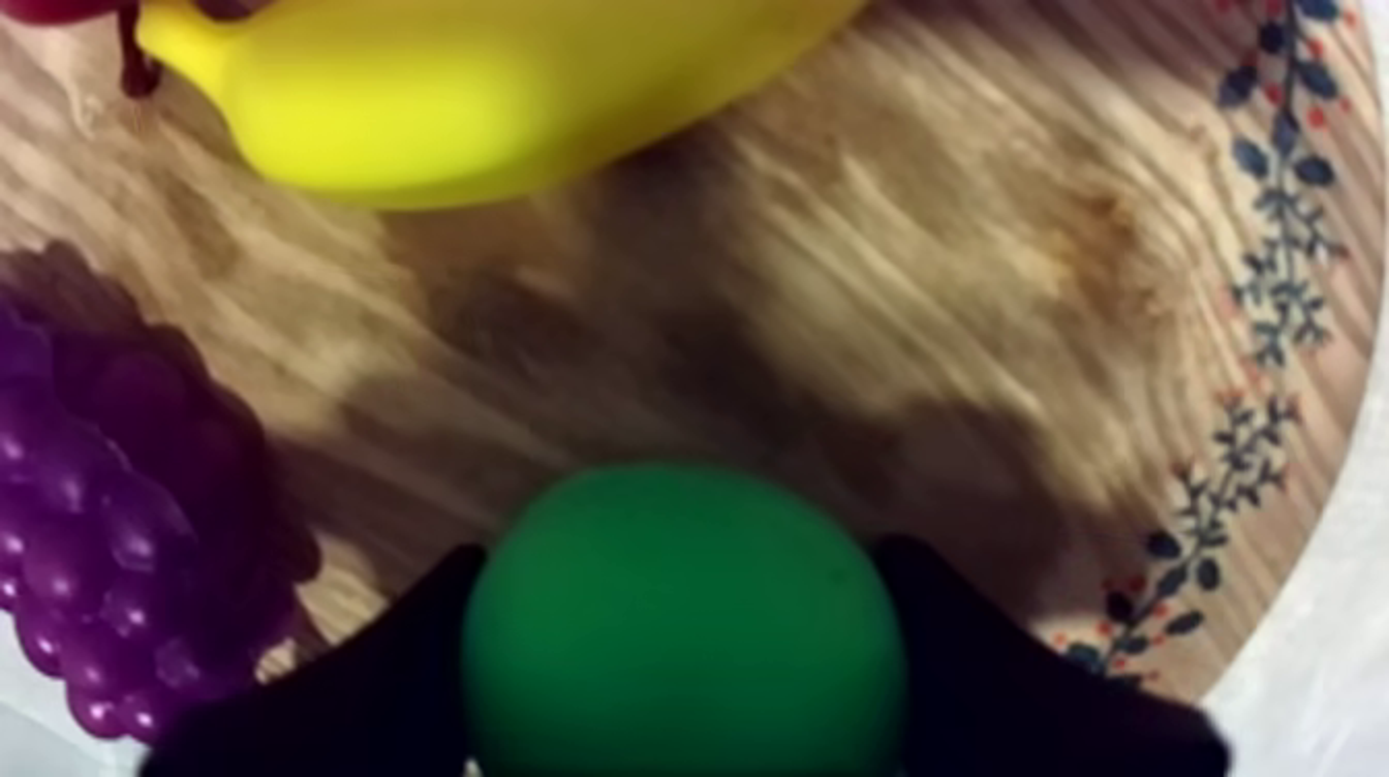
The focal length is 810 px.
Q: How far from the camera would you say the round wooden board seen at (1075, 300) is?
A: Looks like 10.8 centimeters.
